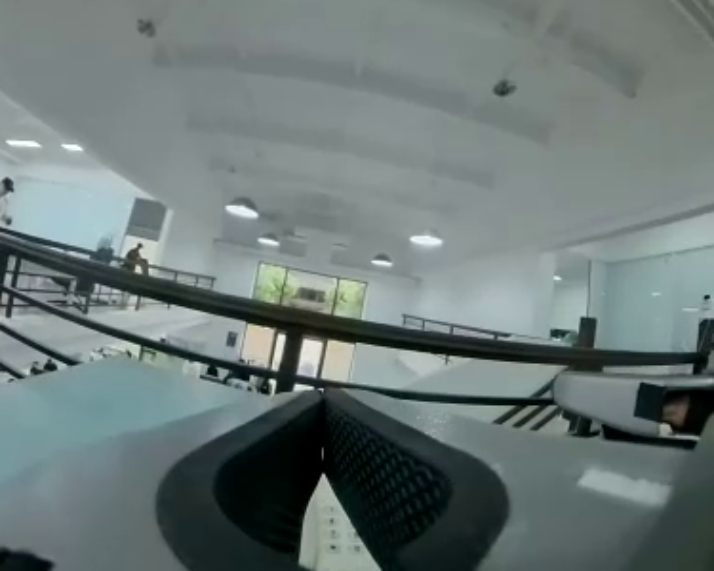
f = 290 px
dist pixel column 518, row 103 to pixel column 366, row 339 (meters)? I get 3.67 m.
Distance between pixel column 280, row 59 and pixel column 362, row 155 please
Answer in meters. ~2.21 m
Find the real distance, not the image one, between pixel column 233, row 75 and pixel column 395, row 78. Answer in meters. Roughly 2.20 m in a straight line.
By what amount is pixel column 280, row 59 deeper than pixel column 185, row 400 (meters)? By about 2.11 m.
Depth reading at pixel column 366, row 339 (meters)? About 0.97 m from the camera.
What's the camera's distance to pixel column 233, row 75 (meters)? 3.04 m from the camera.
